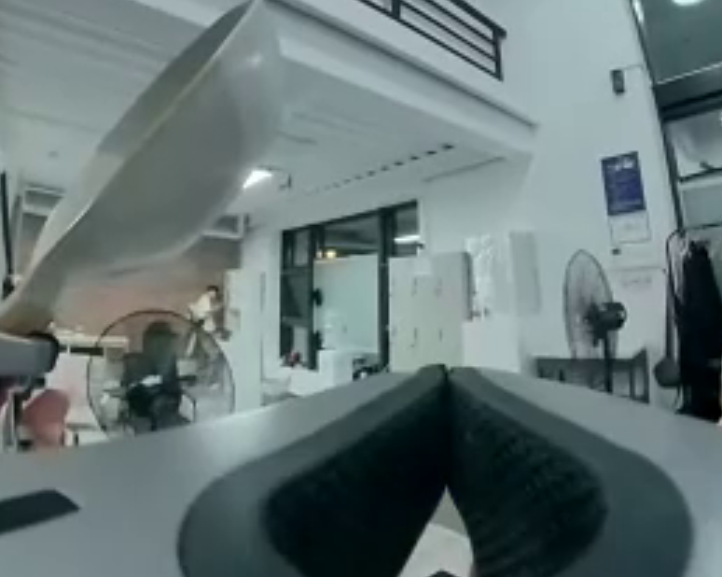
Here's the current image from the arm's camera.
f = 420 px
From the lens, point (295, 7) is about 1.89 m away.
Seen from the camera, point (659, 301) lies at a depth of 2.66 m.
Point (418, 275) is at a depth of 4.00 m.
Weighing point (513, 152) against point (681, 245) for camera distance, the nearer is point (681, 245).
